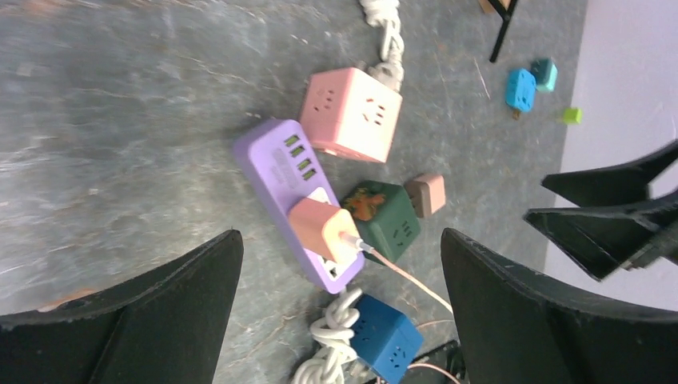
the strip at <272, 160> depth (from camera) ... 25 cm
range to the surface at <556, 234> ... 31 cm
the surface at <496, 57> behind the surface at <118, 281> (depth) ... 24 cm
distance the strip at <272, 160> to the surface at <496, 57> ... 38 cm
